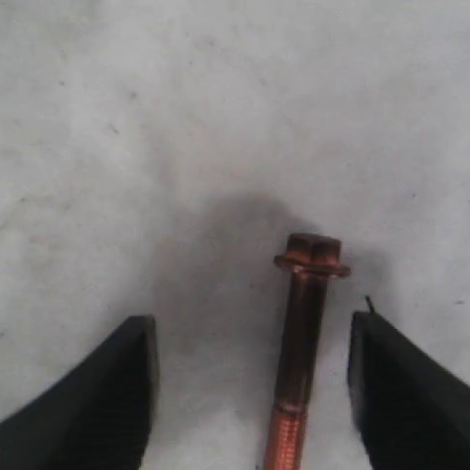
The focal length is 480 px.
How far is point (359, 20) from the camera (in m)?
0.142
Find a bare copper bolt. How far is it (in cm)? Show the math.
Pixel: (311, 257)
Opposite edges: (303, 445), (313, 234)
Apparent size = √((313 - 303)² + (445 - 234)²) = 211 px
Physical size ≈ 5.6 cm
Distance = focal length · physical size / apparent size = 480 · 5.6 / 211 = 12.7 cm
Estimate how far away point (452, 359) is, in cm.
14.6
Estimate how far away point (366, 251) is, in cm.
14.2
